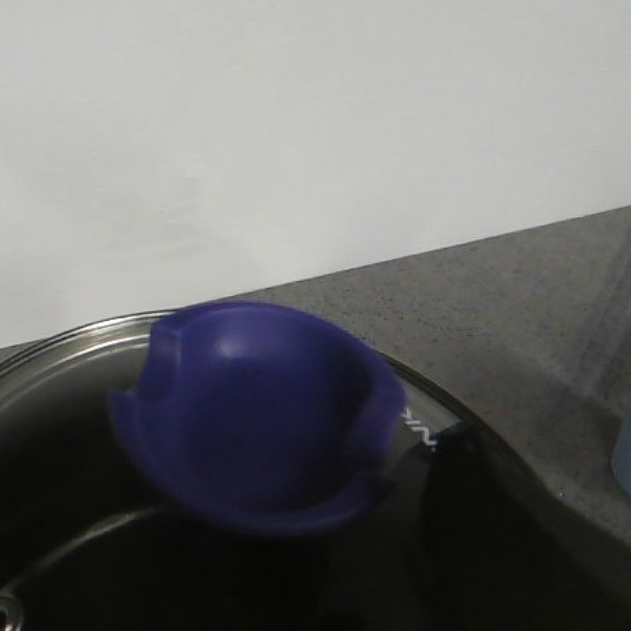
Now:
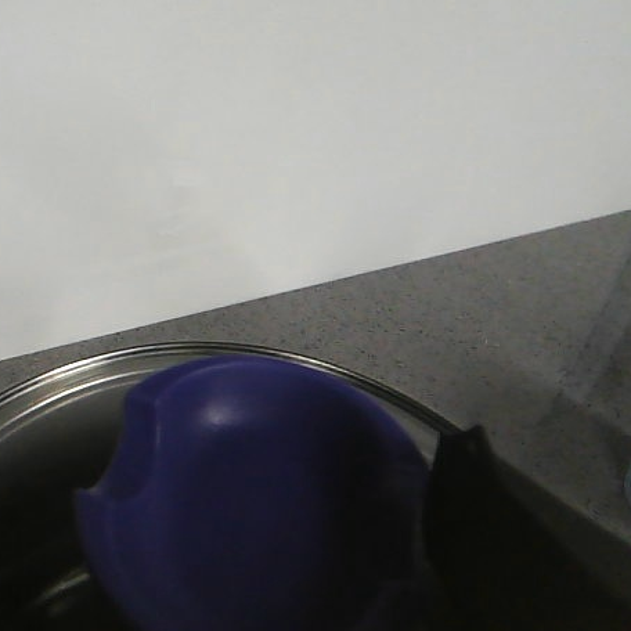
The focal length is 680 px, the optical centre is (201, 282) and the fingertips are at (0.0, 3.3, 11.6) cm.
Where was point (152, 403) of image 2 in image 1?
[174, 333]
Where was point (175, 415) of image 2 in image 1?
[193, 346]
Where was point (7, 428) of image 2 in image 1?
[28, 383]
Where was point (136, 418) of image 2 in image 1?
[159, 345]
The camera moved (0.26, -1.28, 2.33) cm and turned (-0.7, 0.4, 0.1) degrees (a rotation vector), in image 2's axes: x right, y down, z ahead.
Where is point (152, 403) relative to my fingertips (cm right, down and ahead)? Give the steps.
Match in image 1: (174, 333)
Lens distortion: small
Without the rotation = (174, 333) rotated by (0.7, -0.4, -0.1) degrees = (169, 325)
Disparity in y = 325 - 403 = -78 px
Pixels from centre = 325 - 282 = 43 px
Depth = (focal length * move down - pixels from centre * move ahead) / disparity = (680 * (-1.28) - 43 * 2.33) / (-78) = (-870.4 - 100.19) / (-78) = -970.59 / (-78) = 12.4 cm
Right of the camera = (x - centre x) * depth / focal length = (152 - 201) * 12.4 / 680 = -0.9 cm
Down from the camera = (y - centre y) * depth / focal length = (403 - 282) * 12.4 / 680 = 2.2 cm
Offset = (right, down, depth) - fingertips = (-0.9, 2.2, 12.4) - (0.0, 3.3, 11.6) = (-0.9, -1.1, 0.8) cm
Between the fingers? maybe
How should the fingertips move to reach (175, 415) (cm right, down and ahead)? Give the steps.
Match in image 1: (193, 346)
Lens distortion: small
Without the rotation = (193, 346) rotated by (0.7, -0.4, -0.1) degrees = (188, 338)
Disparity in y = 338 - 415 = -77 px
Pixels from centre = 338 - 282 = 56 px
Depth = (focal length * move down - pixels from centre * move ahead) / disparity = (680 * (-1.28) - 56 * 2.33) / (-77) = (-870.4 - 130.48) / (-77) = -1000.88 / (-77) = 13.0 cm
Right of the camera = (x - centre x) * depth / focal length = (175 - 201) * 13.0 / 680 = -0.5 cm
Down from the camera = (y - centre y) * depth / focal length = (415 - 282) * 13.0 / 680 = 2.5 cm
Offset = (right, down, depth) - fingertips = (-0.5, 2.5, 13.0) - (0.0, 3.3, 11.6) = (-0.5, -0.8, 1.4) cm
Between the fingers? no
